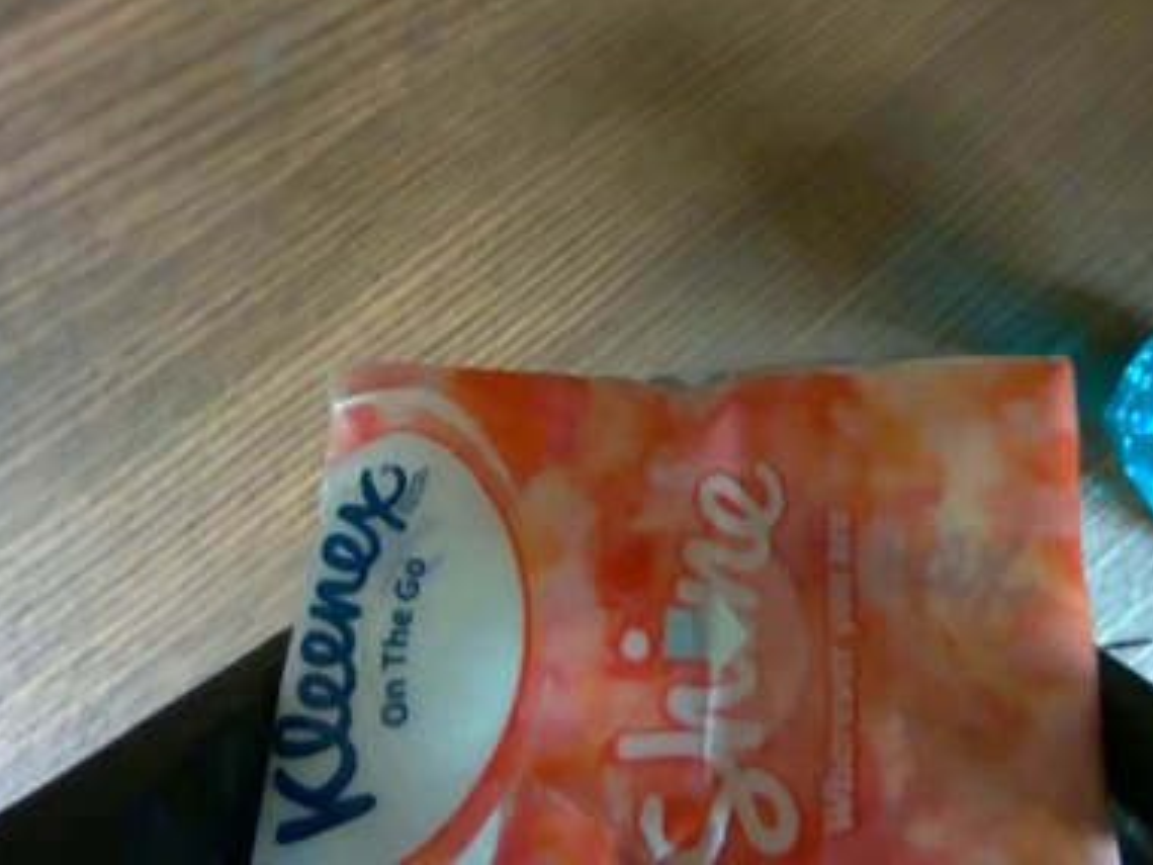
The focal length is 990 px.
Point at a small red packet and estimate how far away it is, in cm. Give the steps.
Pixel: (696, 620)
Edge pixels: (301, 610), (1087, 610)
Span in the image = 1087 - 301 = 786 px
True span: about 6.2 cm
Depth = focal length * true span / span in the image = 990 * 6.2 / 786 = 7.8 cm
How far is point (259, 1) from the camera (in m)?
0.156
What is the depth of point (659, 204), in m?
0.180
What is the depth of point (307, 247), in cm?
16.1
